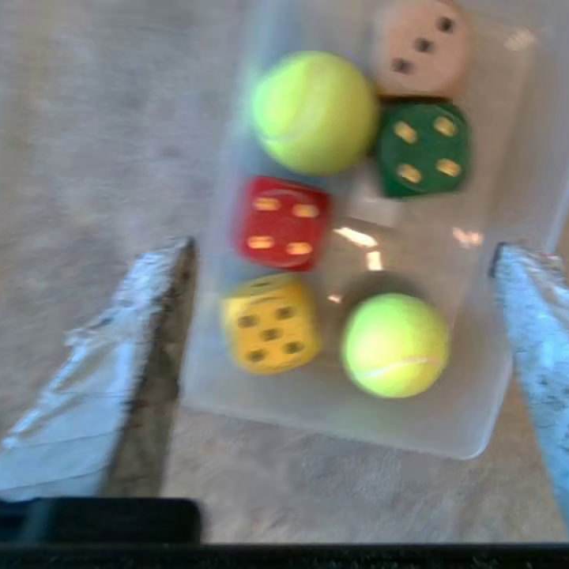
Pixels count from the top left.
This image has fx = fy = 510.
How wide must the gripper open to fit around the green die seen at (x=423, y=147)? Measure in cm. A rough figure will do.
about 6 cm

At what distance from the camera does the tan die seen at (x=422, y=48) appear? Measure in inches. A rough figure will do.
about 11 in

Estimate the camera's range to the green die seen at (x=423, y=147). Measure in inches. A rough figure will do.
about 11 in

